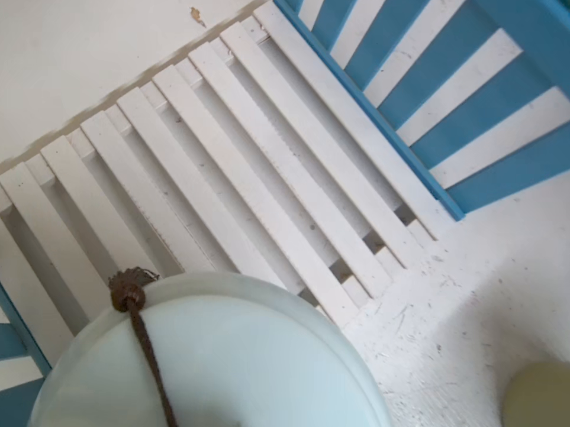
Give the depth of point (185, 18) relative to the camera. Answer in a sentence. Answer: Measured from the camera, point (185, 18) is 31.6 centimeters away.
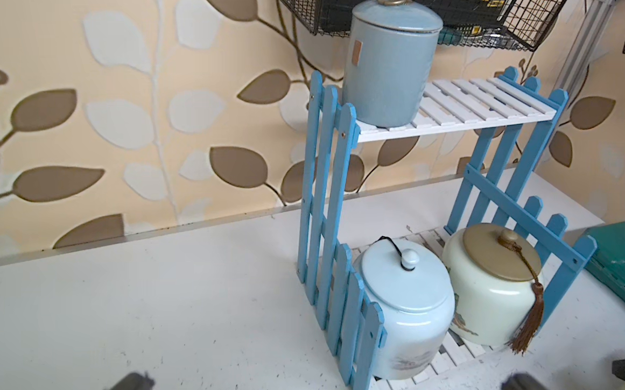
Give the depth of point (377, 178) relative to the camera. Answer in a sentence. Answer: Measured from the camera, point (377, 178) is 76.7 centimeters away.
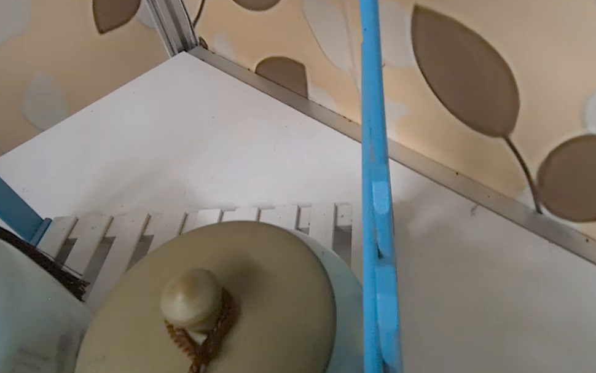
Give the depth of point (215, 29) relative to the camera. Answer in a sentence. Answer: Measured from the camera, point (215, 29) is 51.2 centimeters away.
